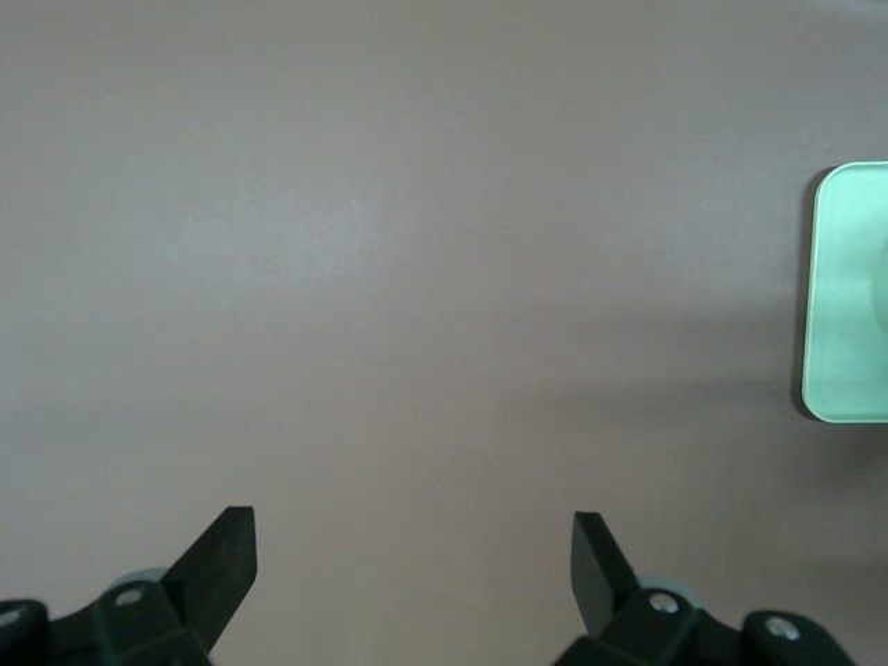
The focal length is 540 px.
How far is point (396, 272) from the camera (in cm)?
57.5
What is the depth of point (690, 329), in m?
0.57
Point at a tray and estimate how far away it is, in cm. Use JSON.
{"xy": [847, 307], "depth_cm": 55.2}
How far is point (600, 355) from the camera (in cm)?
57.6
